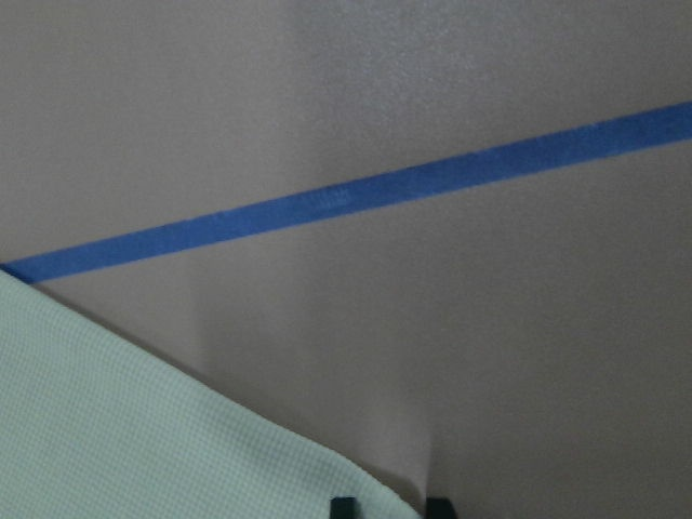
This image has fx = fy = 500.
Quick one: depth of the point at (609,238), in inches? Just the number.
5.5

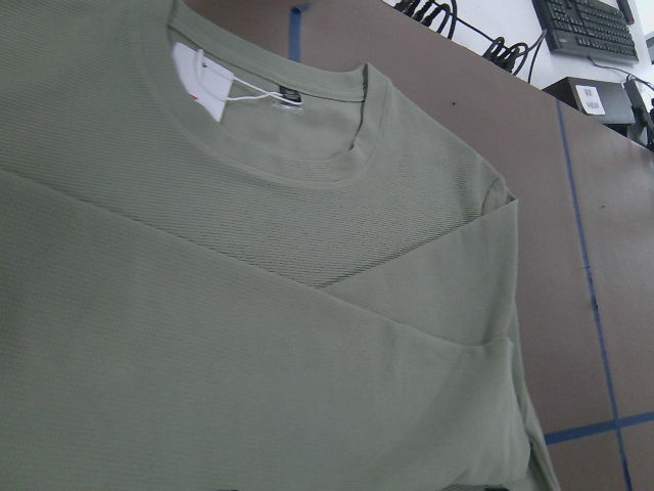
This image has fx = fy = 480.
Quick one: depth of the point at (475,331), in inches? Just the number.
16.1

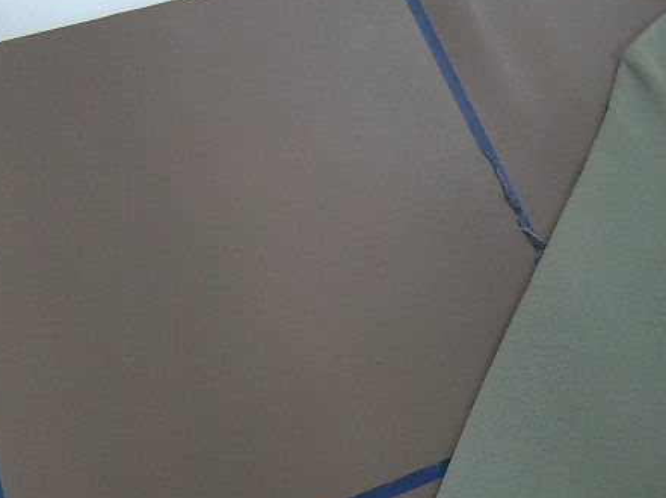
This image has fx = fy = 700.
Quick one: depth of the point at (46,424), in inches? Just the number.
16.9

